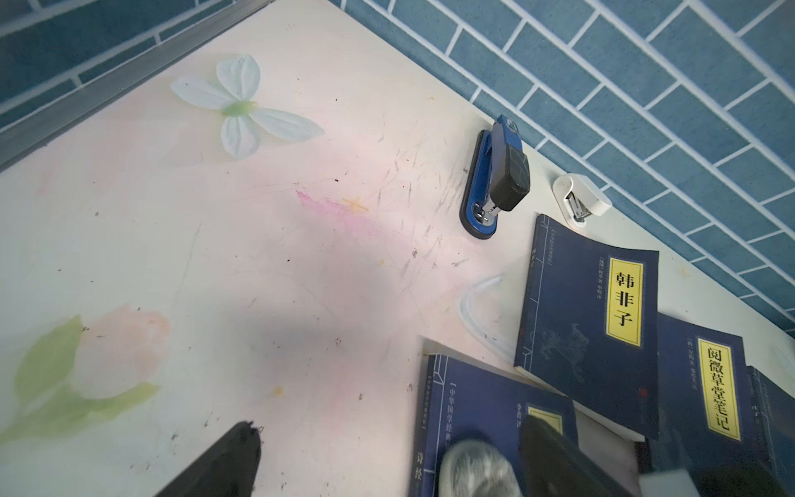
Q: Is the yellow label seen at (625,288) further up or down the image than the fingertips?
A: up
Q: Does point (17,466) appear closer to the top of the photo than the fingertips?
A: no
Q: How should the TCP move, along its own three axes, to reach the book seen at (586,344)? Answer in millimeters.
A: 185 to the right; 91 down; 138 forward
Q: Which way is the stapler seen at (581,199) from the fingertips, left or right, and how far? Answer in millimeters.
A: 232 to the right
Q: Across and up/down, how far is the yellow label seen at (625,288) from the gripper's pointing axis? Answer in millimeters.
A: 246 to the right; 62 down
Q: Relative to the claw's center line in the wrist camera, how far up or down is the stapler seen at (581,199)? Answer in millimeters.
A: 3 up
